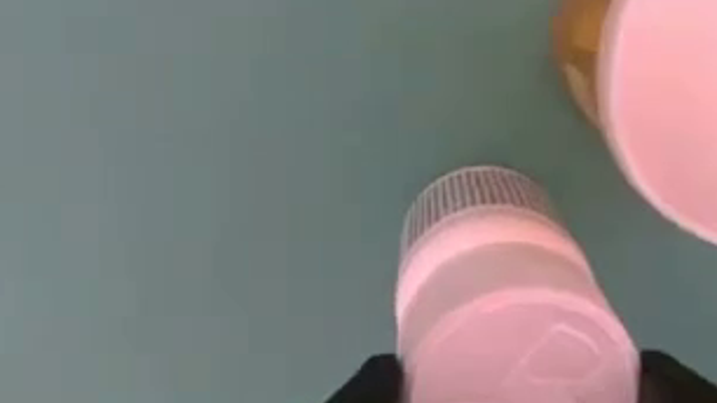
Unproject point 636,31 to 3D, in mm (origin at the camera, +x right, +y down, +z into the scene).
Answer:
(31, -19, 83)

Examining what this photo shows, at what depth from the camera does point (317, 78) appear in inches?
5.83

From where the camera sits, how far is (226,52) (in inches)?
5.83

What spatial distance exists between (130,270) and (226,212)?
0.081ft

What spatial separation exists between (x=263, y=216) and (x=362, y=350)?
3.6 centimetres

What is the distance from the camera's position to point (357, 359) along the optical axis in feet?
0.540

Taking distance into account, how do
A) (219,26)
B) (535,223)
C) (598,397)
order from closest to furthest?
1. (598,397)
2. (535,223)
3. (219,26)

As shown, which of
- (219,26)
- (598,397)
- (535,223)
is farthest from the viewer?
(219,26)

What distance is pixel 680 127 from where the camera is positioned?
0.278 feet

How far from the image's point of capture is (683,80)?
8.3 centimetres

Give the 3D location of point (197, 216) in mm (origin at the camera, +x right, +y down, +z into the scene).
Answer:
(-32, 3, 158)

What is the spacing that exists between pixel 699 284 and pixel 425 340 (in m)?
0.086

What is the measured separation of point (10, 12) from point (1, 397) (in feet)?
0.276

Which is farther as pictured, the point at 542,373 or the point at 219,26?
the point at 219,26

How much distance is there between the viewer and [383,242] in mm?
157

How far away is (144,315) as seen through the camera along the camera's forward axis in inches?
6.54

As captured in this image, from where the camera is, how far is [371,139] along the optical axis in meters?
0.151

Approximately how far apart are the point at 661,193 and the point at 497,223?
0.032 m

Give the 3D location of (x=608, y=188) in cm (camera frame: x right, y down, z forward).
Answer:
(5.0, -0.3, 14.9)

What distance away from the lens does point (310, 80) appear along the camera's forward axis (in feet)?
0.487

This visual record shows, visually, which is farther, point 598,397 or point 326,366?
point 326,366

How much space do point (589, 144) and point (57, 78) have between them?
0.339 feet

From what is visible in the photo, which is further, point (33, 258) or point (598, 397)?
point (33, 258)
